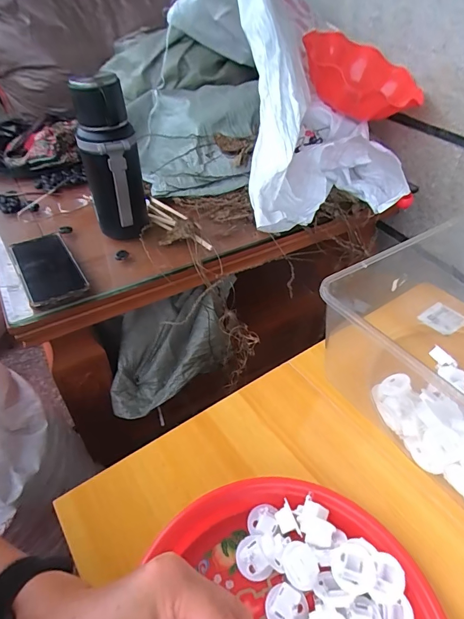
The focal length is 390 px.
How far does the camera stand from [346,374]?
477 millimetres

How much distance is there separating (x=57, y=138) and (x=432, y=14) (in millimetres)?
732

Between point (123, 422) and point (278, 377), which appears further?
point (123, 422)

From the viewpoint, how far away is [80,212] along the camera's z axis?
0.699 m

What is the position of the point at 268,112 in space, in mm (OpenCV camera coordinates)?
(55, -296, 582)

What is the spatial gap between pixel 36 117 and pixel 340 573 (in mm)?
1070

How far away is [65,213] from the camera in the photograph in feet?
2.236

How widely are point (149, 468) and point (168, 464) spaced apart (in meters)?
0.018

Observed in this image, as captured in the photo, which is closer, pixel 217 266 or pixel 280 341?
pixel 217 266

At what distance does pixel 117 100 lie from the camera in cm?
51.5

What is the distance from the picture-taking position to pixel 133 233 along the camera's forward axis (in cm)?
61.9

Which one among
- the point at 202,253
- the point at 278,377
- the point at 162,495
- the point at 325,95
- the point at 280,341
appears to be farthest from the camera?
the point at 280,341

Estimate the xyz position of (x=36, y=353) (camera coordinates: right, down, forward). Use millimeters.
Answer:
(-564, 128, 1116)

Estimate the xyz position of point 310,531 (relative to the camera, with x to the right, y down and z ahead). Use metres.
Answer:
(0.067, 0.189, 0.331)

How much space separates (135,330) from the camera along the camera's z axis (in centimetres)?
69.5

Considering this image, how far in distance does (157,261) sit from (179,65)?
56.1 centimetres

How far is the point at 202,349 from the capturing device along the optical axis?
0.675 meters

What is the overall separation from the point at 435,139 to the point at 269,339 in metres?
0.517

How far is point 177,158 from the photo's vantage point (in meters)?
0.776

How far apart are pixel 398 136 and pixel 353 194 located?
210mm

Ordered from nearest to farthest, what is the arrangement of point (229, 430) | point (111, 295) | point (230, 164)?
point (229, 430) → point (111, 295) → point (230, 164)

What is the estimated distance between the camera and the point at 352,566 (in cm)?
31.1

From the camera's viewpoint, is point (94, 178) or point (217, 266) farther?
point (217, 266)
